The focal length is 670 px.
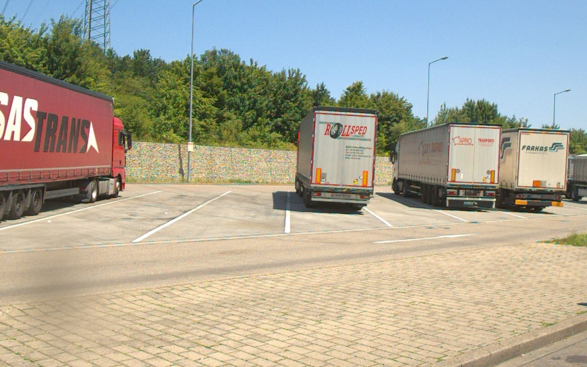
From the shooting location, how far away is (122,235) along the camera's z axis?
1653 centimetres

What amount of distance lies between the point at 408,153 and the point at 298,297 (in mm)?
35314

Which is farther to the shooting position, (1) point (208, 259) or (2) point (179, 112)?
(2) point (179, 112)

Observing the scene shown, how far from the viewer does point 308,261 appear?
11985 millimetres

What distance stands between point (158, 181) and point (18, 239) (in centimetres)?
3117

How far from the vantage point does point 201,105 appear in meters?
53.6

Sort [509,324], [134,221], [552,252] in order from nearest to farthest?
[509,324], [552,252], [134,221]

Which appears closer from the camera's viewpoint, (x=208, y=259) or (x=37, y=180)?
(x=208, y=259)

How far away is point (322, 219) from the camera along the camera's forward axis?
23.5 metres

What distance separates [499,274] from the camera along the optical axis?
1010 centimetres

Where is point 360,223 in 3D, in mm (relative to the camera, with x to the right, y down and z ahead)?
(2272, 1297, 22707)

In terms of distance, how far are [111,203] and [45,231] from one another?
9792 millimetres

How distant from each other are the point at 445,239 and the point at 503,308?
9398 millimetres

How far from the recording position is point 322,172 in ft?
87.3

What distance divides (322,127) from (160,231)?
10536mm

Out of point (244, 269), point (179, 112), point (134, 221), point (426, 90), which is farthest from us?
point (426, 90)

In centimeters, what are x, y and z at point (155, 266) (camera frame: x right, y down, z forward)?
(-224, 129, 1100)

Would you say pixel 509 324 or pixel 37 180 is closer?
pixel 509 324

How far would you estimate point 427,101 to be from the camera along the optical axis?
68.9 metres

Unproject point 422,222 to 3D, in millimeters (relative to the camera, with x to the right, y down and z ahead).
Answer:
(4620, 1345, 24075)

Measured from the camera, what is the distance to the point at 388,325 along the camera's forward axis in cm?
658

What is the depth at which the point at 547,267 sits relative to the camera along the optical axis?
1107 cm

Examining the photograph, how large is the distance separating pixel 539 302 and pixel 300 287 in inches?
114
